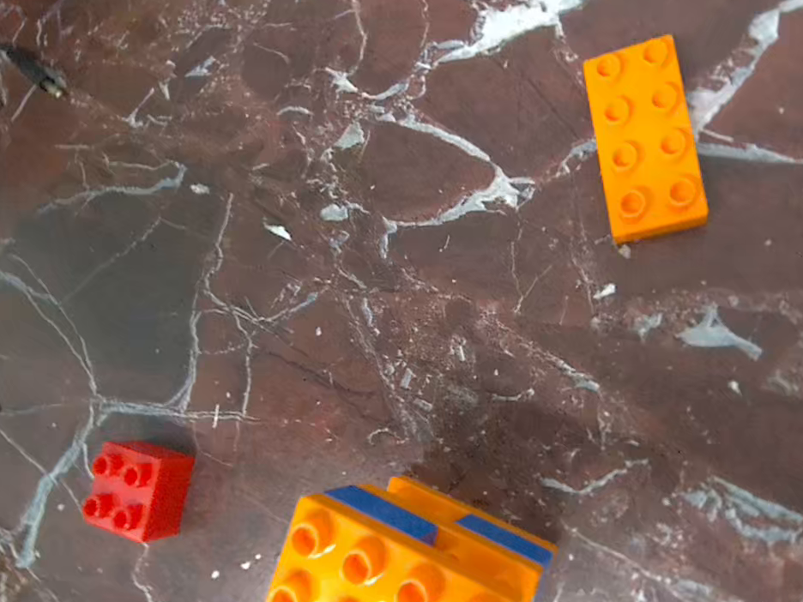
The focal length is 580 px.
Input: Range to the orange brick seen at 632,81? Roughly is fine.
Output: about 21 cm
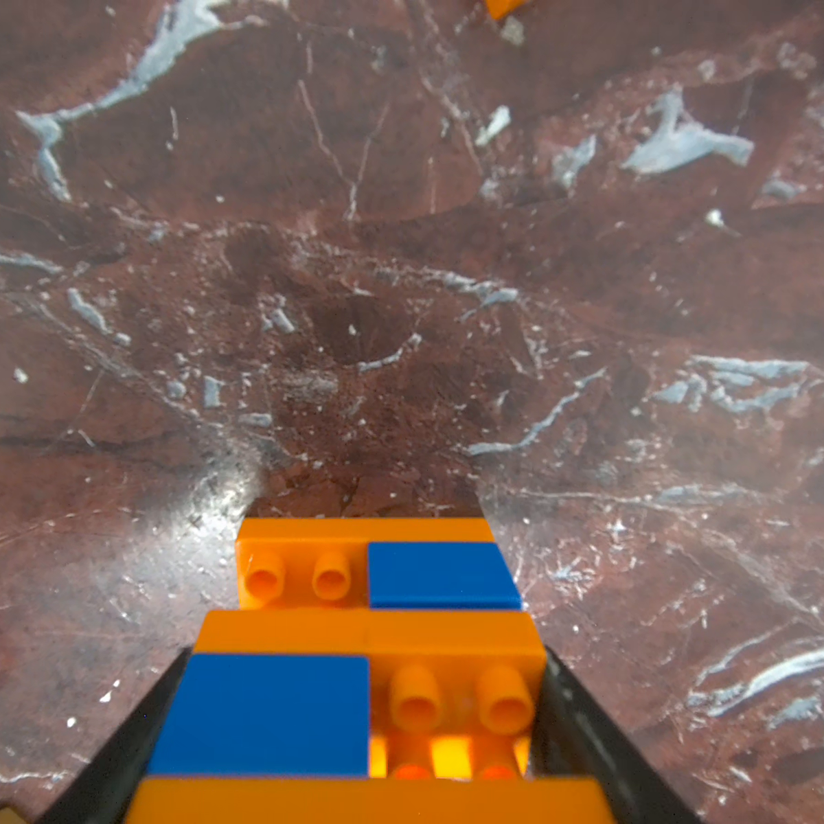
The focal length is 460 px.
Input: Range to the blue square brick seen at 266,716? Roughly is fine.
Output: about 7 cm
